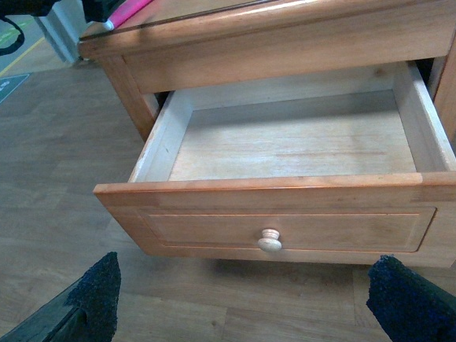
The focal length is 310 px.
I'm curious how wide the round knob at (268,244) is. Roughly 0.020 metres
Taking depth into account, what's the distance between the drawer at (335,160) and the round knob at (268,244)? Roughly 0.171 metres
